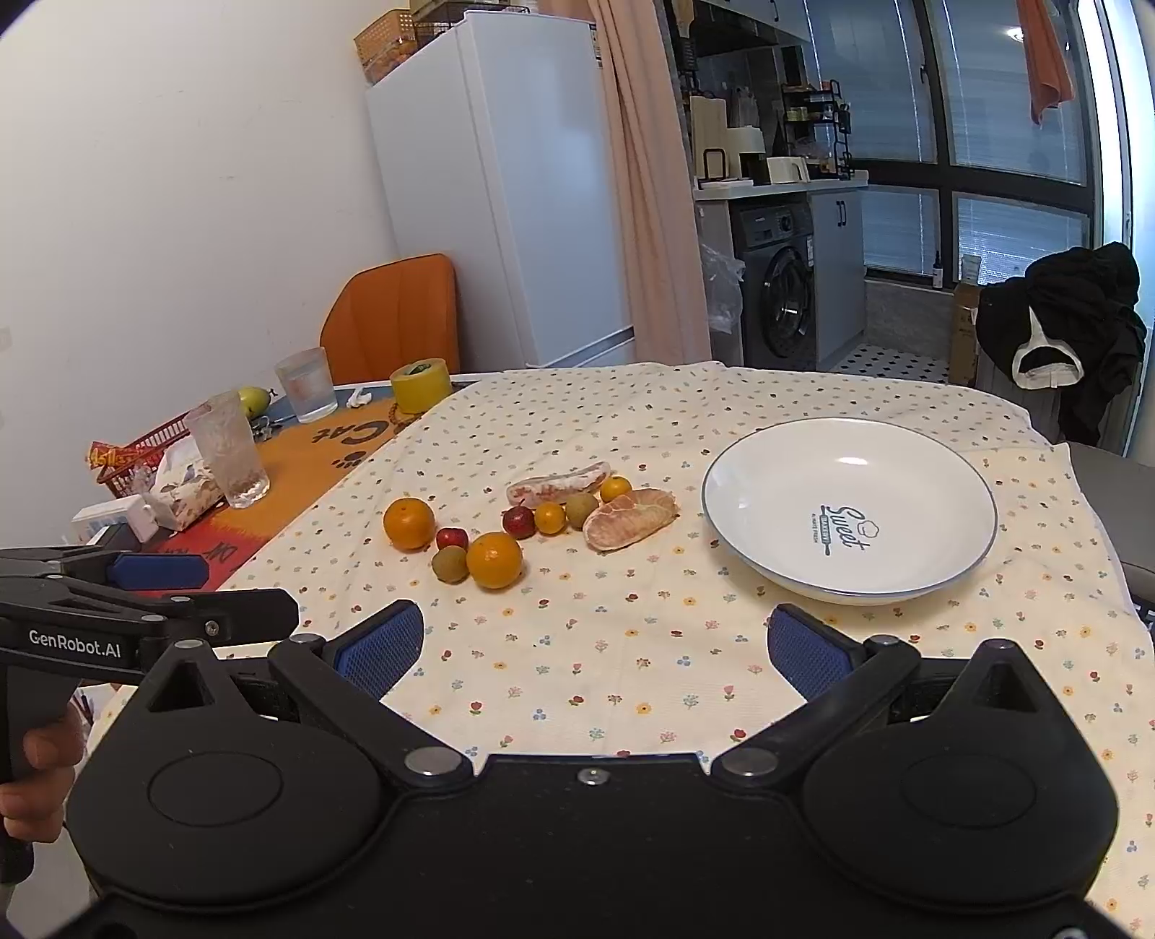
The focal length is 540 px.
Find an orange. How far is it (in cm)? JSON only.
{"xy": [411, 526], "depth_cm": 40.1}
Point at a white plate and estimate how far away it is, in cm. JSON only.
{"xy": [848, 510], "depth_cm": 35.9}
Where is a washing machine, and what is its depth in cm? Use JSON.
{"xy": [772, 230], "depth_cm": 168.4}
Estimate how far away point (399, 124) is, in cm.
109.5
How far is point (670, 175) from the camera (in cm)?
122.1
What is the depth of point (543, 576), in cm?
36.5
